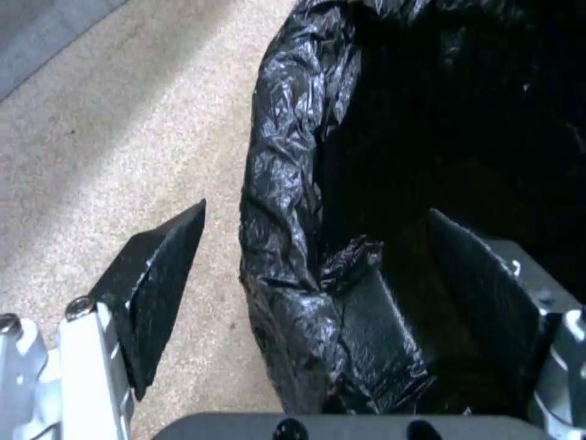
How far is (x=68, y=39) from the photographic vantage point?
414 millimetres

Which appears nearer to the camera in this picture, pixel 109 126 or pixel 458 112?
pixel 458 112

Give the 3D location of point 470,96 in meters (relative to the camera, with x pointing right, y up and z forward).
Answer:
(0.128, 0.066, 0.214)

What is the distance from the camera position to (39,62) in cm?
39.7

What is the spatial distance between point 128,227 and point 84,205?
5.7 cm

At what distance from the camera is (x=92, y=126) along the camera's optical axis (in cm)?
38.4

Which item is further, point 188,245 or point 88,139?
point 88,139

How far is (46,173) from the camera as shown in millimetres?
356

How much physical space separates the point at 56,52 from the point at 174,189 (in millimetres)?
236

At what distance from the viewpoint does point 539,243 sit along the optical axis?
202 millimetres

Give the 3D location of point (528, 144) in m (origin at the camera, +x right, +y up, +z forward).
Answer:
(0.168, 0.040, 0.211)

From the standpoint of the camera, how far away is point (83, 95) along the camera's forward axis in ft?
1.306

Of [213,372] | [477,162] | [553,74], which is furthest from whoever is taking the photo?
[213,372]

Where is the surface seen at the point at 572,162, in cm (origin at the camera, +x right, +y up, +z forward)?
(18.4, 2.8, 19.5)

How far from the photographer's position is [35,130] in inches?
14.66

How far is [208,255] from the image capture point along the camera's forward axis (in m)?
0.347

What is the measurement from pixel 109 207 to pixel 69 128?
107mm

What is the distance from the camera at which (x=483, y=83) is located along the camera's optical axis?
0.205 meters

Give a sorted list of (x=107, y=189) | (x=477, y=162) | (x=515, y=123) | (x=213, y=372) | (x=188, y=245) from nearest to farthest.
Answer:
(x=188, y=245), (x=515, y=123), (x=477, y=162), (x=213, y=372), (x=107, y=189)

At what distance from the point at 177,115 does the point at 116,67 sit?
0.355 feet

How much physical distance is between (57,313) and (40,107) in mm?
214

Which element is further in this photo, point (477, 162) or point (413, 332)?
point (413, 332)

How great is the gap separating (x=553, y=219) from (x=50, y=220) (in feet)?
1.556
